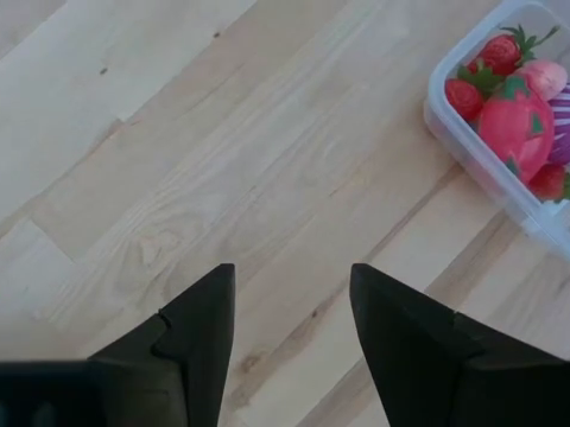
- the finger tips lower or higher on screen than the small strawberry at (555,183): lower
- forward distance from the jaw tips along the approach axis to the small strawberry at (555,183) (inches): 6.1
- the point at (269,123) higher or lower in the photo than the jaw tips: higher
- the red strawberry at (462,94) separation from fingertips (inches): 8.3
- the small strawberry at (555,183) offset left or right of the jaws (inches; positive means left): -7.5
